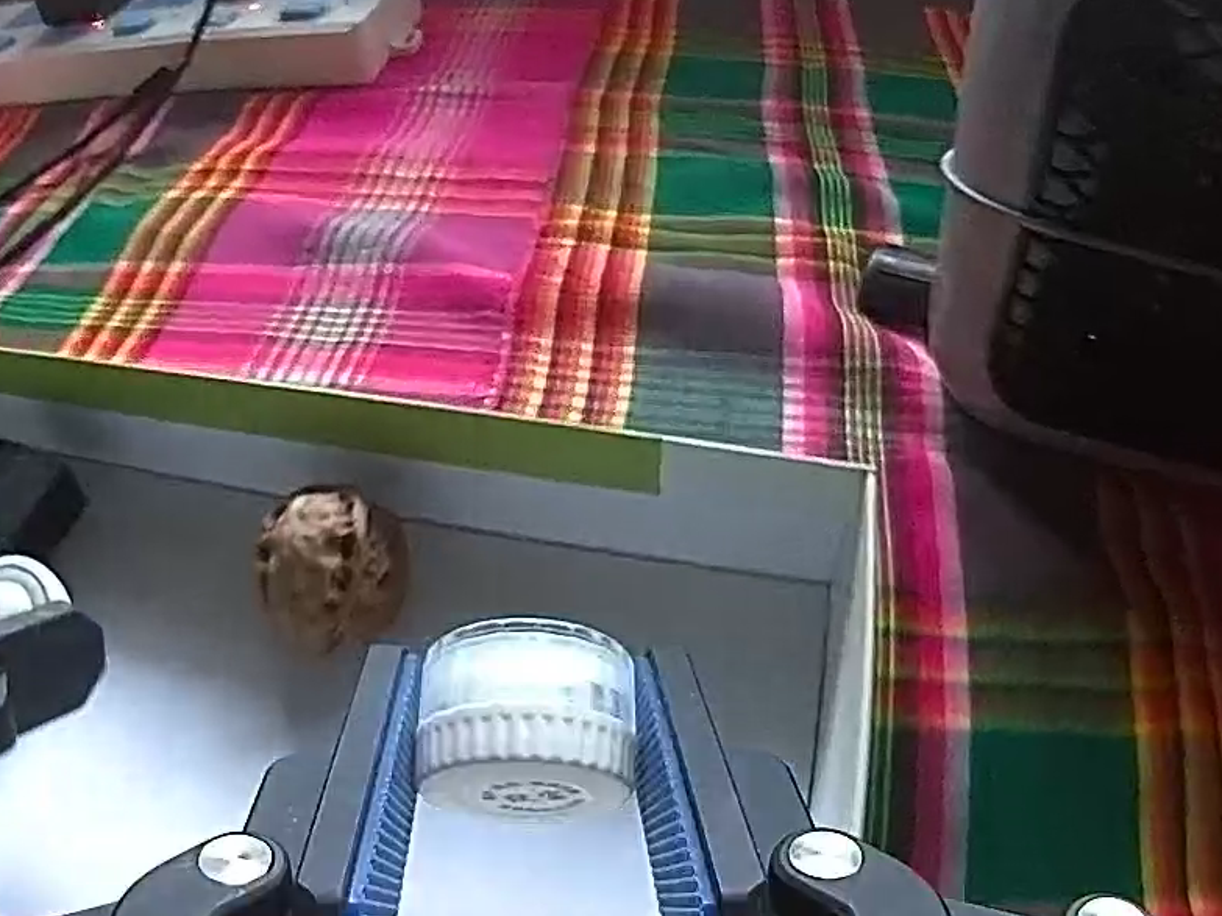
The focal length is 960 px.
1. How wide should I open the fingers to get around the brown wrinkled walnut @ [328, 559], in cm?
2.7cm
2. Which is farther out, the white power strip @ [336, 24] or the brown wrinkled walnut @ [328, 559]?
the white power strip
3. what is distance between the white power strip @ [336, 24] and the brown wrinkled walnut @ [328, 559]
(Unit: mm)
247mm
